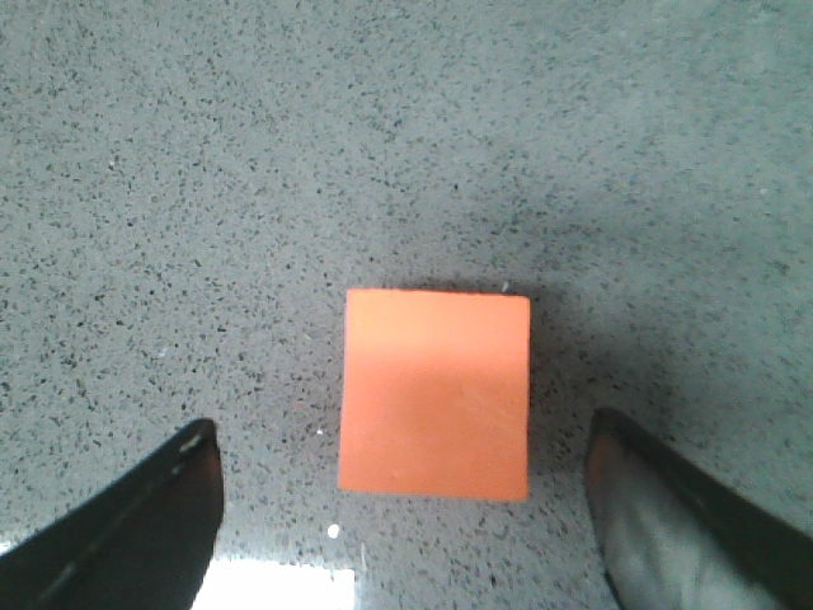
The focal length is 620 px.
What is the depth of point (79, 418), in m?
0.250
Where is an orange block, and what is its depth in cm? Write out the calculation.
Pixel: (436, 361)
Edges: (432, 495), (442, 292)
Apparent size = √((442 - 432)² + (495 - 292)²) = 203 px
True size ≈ 6.2 cm
Depth = focal length · true size / apparent size = 620 · 6.2 / 203 = 18.9 cm
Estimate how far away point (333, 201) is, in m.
0.272
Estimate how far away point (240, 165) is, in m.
0.275
